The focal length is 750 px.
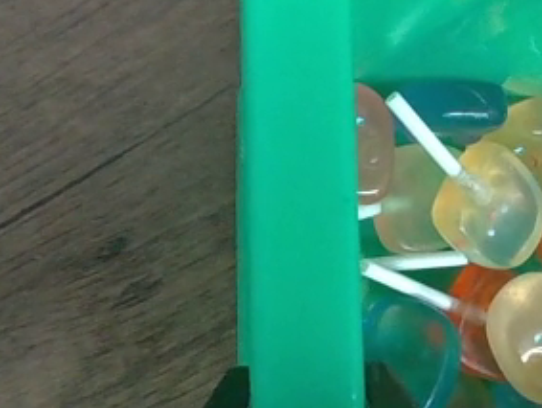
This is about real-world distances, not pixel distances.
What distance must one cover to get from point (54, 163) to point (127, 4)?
0.110 feet

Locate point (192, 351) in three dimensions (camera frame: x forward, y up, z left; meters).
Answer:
(0.145, -0.027, 0.015)

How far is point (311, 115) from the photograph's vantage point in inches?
2.74

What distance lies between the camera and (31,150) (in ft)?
0.460

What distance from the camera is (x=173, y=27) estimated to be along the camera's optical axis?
5.72 inches

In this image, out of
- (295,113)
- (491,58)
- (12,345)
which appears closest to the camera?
(295,113)

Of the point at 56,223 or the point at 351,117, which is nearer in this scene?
the point at 351,117

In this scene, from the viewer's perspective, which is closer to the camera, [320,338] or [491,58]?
[320,338]

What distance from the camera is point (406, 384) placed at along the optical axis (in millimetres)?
129

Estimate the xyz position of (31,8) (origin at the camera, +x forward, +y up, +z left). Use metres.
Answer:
(0.141, 0.037, 0.045)

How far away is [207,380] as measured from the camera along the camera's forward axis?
0.476 feet

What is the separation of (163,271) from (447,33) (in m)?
0.071

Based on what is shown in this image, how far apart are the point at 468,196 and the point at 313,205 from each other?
7.0 cm

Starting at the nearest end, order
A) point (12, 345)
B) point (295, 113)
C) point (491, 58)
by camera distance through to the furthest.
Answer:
point (295, 113) < point (491, 58) < point (12, 345)

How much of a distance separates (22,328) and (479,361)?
8.2 cm

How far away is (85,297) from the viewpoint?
0.141 meters

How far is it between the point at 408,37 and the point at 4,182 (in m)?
0.079

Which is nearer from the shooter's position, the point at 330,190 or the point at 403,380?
the point at 330,190

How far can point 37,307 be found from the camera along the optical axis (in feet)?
0.459

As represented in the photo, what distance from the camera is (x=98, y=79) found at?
0.143 meters

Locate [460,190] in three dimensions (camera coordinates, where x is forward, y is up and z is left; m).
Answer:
(0.132, 0.002, -0.034)

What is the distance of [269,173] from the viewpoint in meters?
0.069
